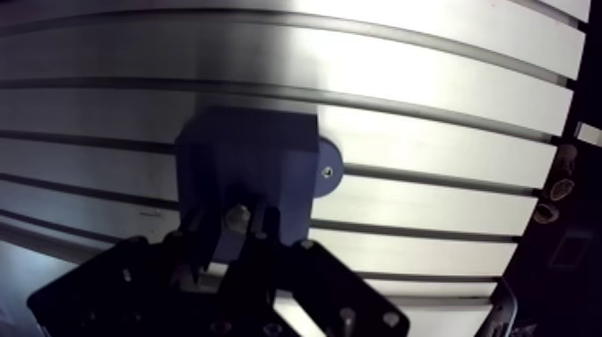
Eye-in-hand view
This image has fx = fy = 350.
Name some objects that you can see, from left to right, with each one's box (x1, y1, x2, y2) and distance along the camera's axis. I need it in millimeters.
silver metal bolt: [383, 312, 400, 328]; 90 mm
brown round object: [532, 203, 560, 224]; 1238 mm
brown round object: [549, 178, 575, 202]; 1146 mm
brown round object: [553, 144, 578, 176]; 1150 mm

